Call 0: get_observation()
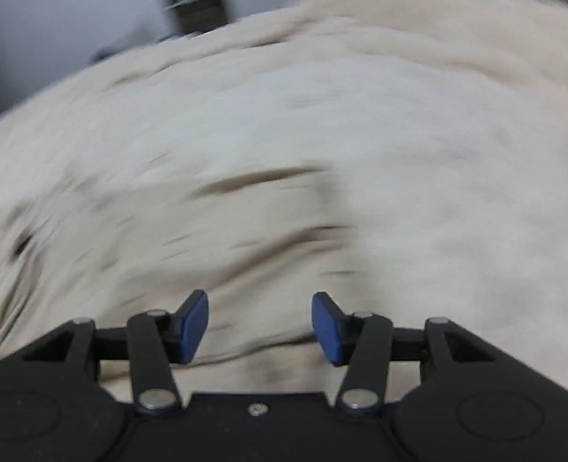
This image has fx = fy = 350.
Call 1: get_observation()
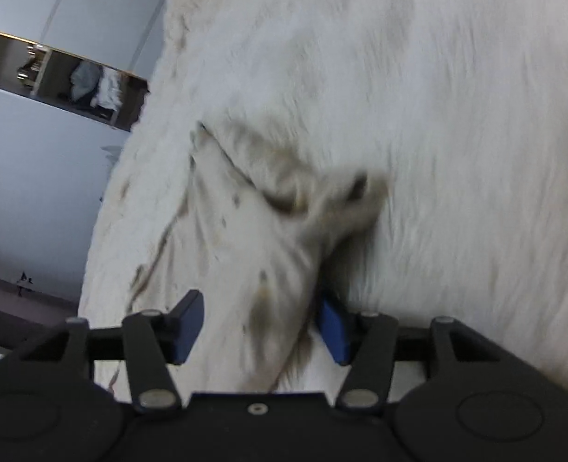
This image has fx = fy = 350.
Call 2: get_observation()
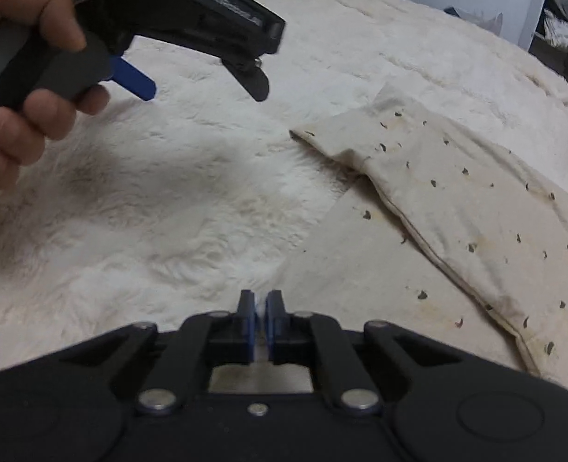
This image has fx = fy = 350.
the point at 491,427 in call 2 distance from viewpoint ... 2 in.
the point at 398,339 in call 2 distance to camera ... 3 in.
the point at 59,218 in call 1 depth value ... 83 in.
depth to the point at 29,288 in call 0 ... 10 in.
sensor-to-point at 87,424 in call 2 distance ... 2 in.
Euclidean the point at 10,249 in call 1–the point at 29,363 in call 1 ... 111 in.
